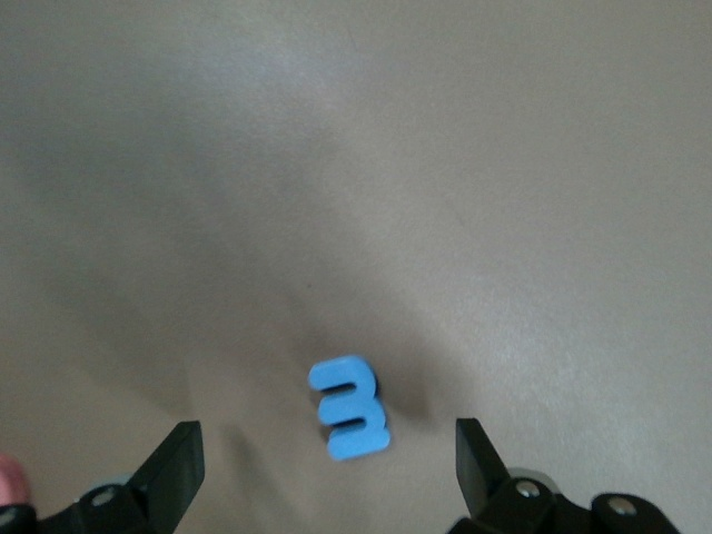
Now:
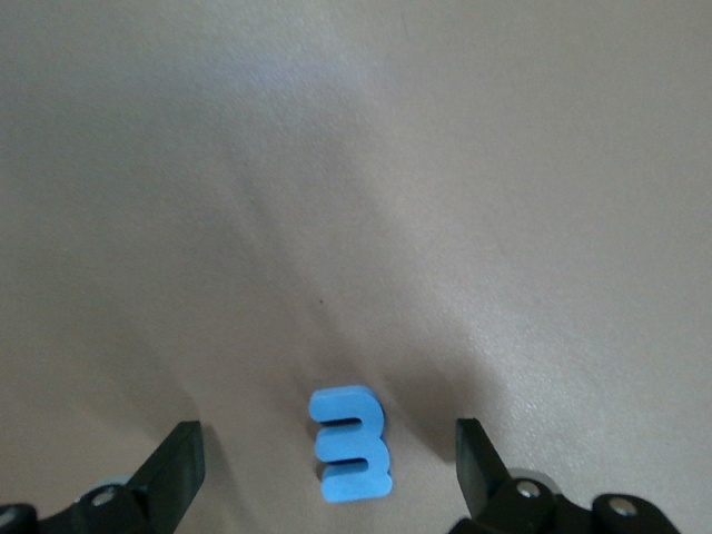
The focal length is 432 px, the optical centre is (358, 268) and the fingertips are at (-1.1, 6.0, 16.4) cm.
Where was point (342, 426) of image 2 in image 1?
[340, 391]
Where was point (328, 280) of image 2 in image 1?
[314, 267]
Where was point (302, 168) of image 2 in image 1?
[278, 172]
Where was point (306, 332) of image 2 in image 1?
[299, 312]
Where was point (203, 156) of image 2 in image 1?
[192, 173]
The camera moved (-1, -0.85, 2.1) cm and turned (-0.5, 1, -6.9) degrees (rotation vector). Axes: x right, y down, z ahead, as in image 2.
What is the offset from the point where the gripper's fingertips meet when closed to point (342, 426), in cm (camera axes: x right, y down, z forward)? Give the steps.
Same point in image 1: (340, 391)
Lens distortion: small
Corrected for the turn = (340, 391) rotated by (0.5, -1, 6.9) degrees = (318, 384)
Shift in y = 384 - 426 = -42 px
Pixels from centre = 384 - 268 = 116 px
Depth = (focal length × move down - pixels from centre × move ahead) / shift = (432 × (-0.85) - 116 × 2.1) / (-42) = (-367.2 - 243.6) / (-42) = -610.8 / (-42) = 14.5 cm
Right of the camera = (x - centre x) × depth / focal length = (342 - 358) × 14.5 / 432 = -0.5 cm
Down from the camera = (y - centre y) × depth / focal length = (426 - 268) × 14.5 / 432 = 5.3 cm
From the fingertips = (right, down, depth) - fingertips = (-0.5, 5.3, 14.5) - (-1.1, 6.0, 16.4) = (0.6, -0.7, -1.9) cm
Between the fingers? yes
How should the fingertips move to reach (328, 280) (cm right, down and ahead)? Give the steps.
Same point in image 1: (314, 267)
Lens distortion: small
Corrected for the turn = (314, 267) rotated by (0.5, -1, 6.9) degrees = (307, 257)
Shift in y = 257 - 280 = -23 px
Pixels from centre = 257 - 268 = -11 px
Depth = (focal length × move down - pixels from centre × move ahead) / shift = (432 × (-0.85) - (-11) × 2.1) / (-23) = (-367.2 - (-23.1)) / (-23) = -344.1 / (-23) = 15.0 cm
Right of the camera = (x - centre x) × depth / focal length = (328 - 358) × 15.0 / 432 = -1.0 cm
Down from the camera = (y - centre y) × depth / focal length = (280 - 268) × 15.0 / 432 = 0.4 cm
From the fingertips = (right, down, depth) - fingertips = (-1.0, 0.4, 15.0) - (-1.1, 6.0, 16.4) = (0.1, -5.6, -1.4) cm
Between the fingers? no
